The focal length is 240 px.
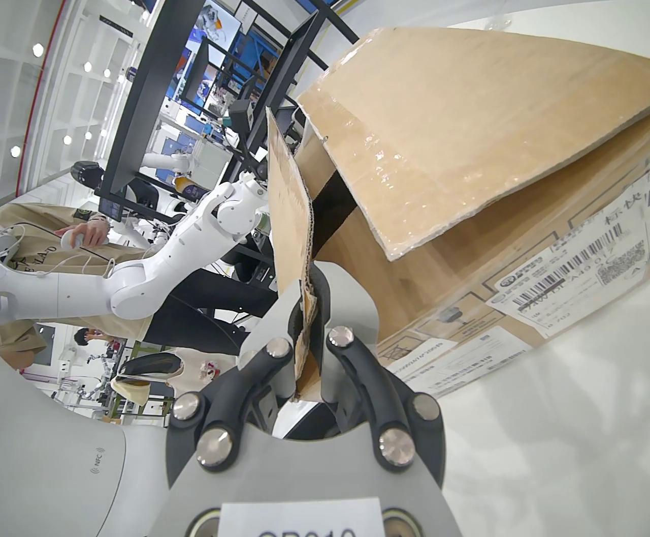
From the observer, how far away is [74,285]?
0.480 meters

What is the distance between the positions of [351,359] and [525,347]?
0.656 ft

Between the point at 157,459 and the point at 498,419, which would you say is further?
the point at 157,459

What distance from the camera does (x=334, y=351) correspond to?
79 mm

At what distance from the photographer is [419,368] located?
0.175 meters

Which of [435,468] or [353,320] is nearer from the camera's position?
[435,468]

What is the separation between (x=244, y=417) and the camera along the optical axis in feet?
0.214

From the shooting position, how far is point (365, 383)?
7.0 cm

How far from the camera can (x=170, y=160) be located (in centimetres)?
155.3

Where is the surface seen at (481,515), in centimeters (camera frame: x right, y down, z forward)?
(14.0, 20.4, 19.0)

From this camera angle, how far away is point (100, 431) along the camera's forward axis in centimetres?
38.0

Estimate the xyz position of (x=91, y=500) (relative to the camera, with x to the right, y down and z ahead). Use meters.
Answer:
(-0.308, 0.313, 0.307)

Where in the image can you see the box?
[457, 264]

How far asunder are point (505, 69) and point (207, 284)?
1.051 metres

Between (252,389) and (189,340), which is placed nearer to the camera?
(252,389)

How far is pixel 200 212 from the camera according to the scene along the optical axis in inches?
19.19

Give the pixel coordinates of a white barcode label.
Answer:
[573, 264]

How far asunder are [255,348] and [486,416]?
0.237 meters

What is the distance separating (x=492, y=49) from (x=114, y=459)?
633 millimetres
